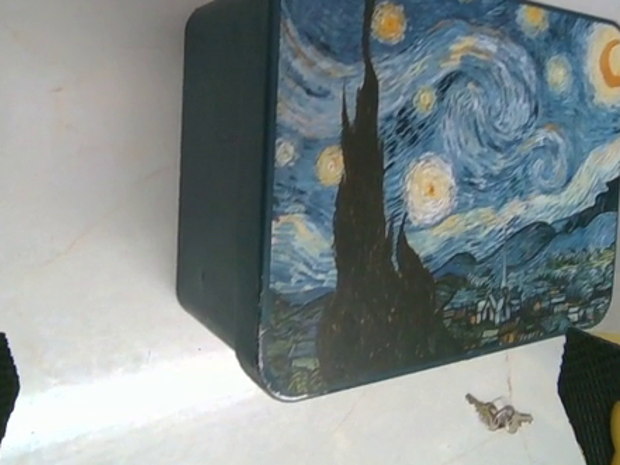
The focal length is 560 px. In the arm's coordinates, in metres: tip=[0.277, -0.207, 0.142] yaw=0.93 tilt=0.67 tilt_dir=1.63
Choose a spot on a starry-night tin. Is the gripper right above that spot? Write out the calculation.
Starry-night tin: at (415, 172)
Going straight down, the gripper lands at: (104, 244)
Offset right in the image ≈ 0.078 m
Offset up in the image ≈ 0.026 m
Image right, in the arm's axes = (cos(yaw), sin(yaw)) = (cos(0.93), sin(0.93)) = (0.598, 0.802)
Image up, in the arm's axes = (-sin(yaw), cos(yaw)) = (-0.802, 0.598)
Move = offset right × image right + offset up × image up = 0.078 × (0.598, 0.802) + 0.026 × (-0.802, 0.598) = (0.026, 0.078) m
New position = tip + move = (0.277, -0.207) + (0.026, 0.078) = (0.303, -0.129) m
Length of the move = √(0.026² + 0.078²) = 0.082 m
Lined up (within 0.02 m)? 0.082 ≥ 0.02, so no
